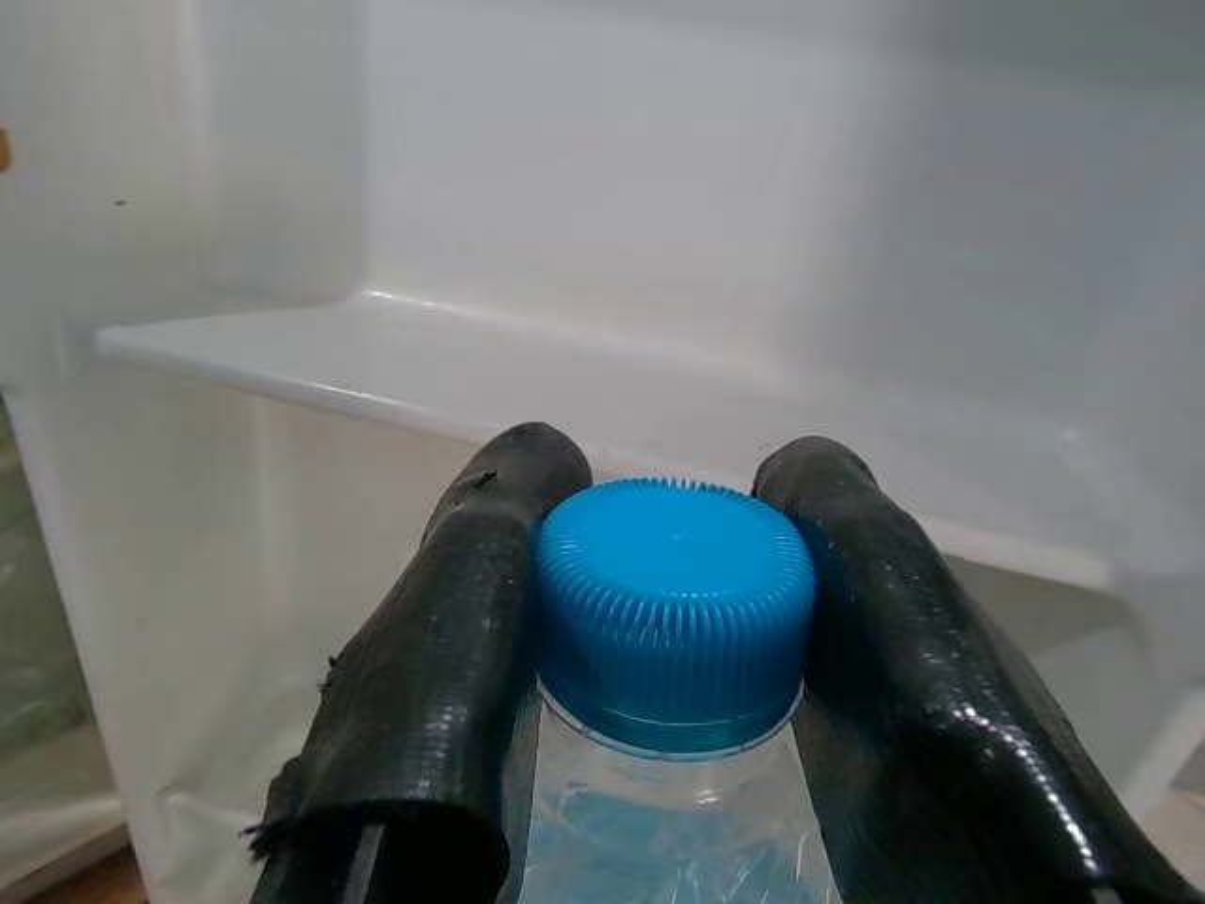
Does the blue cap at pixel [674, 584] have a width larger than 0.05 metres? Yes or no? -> No
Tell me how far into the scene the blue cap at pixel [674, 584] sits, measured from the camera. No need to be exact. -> From the viewpoint of this photo, the blue cap at pixel [674, 584] is 0.07 metres away.
